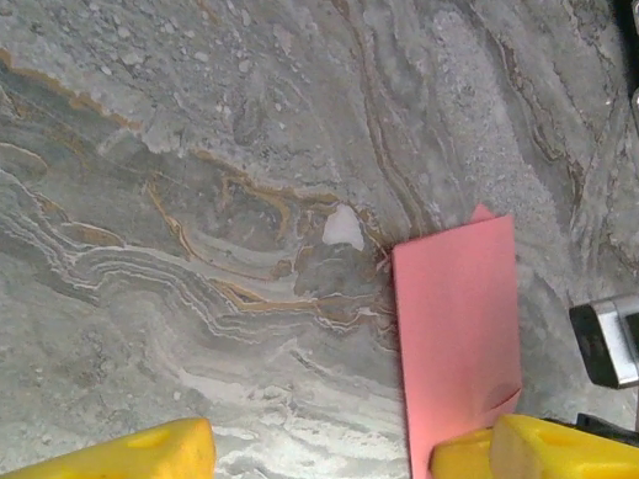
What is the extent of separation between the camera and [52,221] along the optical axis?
0.457 ft

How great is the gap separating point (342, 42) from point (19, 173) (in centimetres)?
12.9

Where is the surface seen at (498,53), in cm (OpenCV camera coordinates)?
(9.8, -10.2, 26.3)

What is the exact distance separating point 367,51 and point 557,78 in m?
0.160

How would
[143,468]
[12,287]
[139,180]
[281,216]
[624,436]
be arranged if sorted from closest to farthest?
[143,468] < [12,287] < [139,180] < [281,216] < [624,436]

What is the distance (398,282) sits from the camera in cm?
21.2

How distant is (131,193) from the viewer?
0.498ft

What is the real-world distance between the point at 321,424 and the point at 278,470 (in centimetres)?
2.4

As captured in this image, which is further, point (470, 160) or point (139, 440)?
point (470, 160)

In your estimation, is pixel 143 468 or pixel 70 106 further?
pixel 70 106

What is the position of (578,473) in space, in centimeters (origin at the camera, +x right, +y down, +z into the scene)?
(3.6, 3.3, 6.4)

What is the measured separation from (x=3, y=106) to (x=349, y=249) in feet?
0.408

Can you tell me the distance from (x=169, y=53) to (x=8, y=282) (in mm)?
84

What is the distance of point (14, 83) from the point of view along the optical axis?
5.33 inches

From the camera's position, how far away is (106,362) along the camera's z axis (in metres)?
0.146

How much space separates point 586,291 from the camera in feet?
1.054

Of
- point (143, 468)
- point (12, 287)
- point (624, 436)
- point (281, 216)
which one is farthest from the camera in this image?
point (624, 436)

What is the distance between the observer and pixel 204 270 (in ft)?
0.542

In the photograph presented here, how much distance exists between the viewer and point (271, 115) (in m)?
0.181

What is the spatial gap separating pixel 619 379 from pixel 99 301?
20.8 cm

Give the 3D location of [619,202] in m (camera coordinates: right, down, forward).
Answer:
(0.227, -0.028, 0.353)

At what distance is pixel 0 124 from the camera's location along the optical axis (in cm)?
13.3

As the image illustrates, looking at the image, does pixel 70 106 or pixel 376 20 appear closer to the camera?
pixel 70 106
